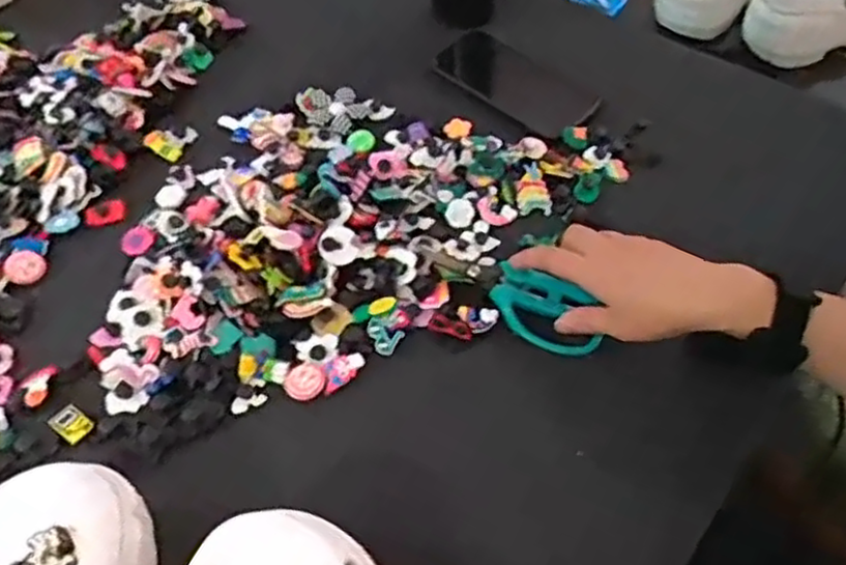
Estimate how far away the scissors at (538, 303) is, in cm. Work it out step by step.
Opposite edges: (486, 293), (603, 338)
Physical size across the view ≈ 9.2 cm
Size in pixels = √((603 - 486)² + (338 - 293)²) = 125 px
Focal length ≈ 720 px
Distance = focal length · physical size / size in pixels = 720 · 9.2 / 125 = 53.0 cm
